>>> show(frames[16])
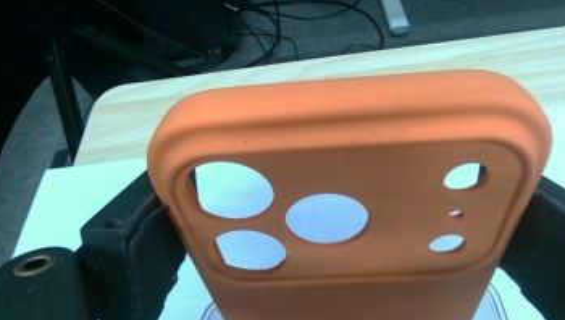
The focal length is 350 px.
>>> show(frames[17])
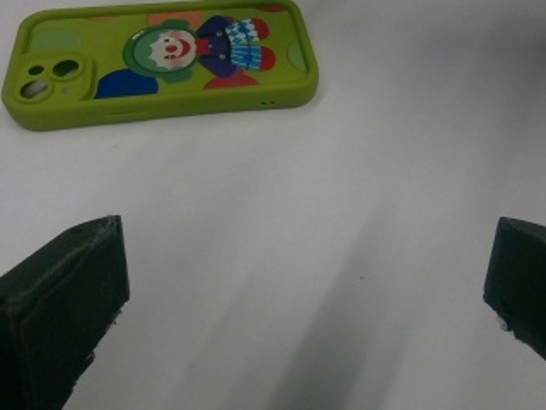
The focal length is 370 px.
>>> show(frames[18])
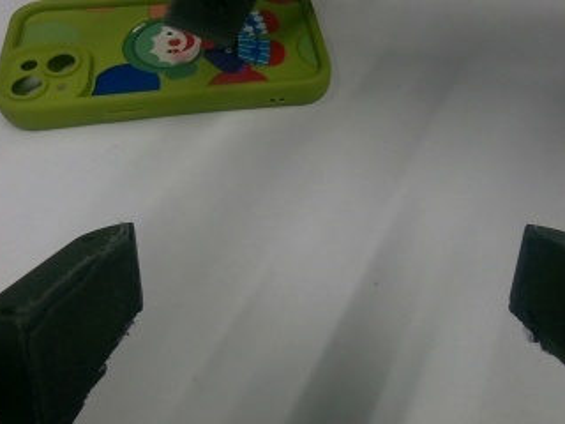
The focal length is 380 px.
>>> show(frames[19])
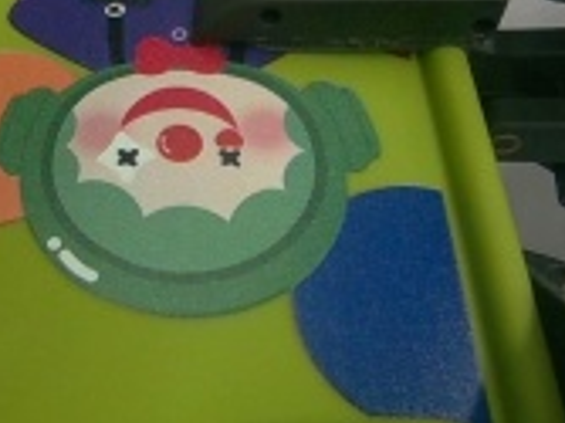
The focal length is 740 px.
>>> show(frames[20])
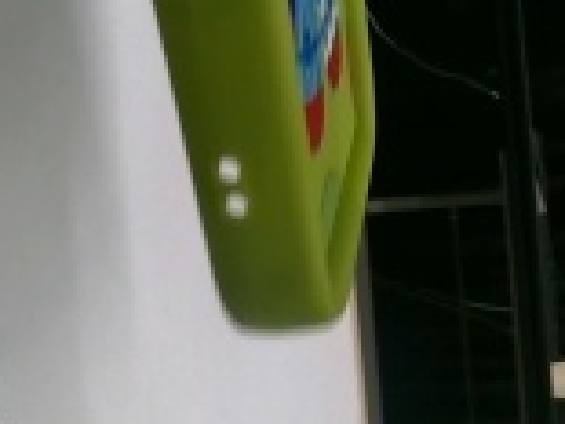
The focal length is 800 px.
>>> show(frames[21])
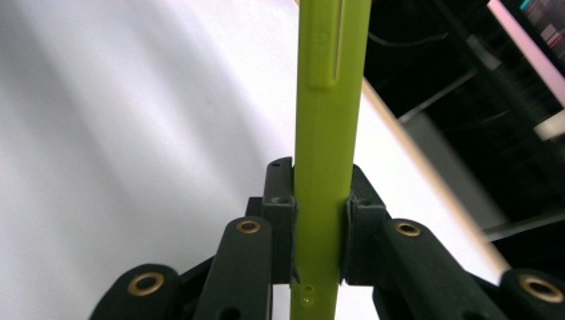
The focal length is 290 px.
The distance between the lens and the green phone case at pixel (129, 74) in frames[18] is 176 millimetres.
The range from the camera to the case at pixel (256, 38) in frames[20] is 82 millimetres.
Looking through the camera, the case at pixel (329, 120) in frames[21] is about 71 millimetres away.
